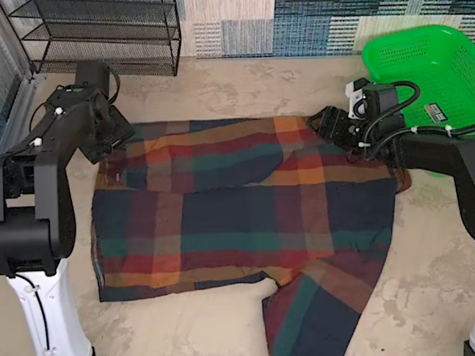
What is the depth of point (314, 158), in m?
1.032
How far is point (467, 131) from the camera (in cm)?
65.2
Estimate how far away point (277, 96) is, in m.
1.167
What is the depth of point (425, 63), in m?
1.209
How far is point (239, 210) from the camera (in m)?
0.968
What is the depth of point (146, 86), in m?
1.187
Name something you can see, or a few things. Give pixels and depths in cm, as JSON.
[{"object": "black wire mesh shelf", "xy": [77, 0], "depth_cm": 112.8}]
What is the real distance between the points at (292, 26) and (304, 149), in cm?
33.7
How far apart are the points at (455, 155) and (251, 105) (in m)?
0.596
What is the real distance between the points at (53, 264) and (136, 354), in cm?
35.0
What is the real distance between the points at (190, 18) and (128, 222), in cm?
50.7
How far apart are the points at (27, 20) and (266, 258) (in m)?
0.793
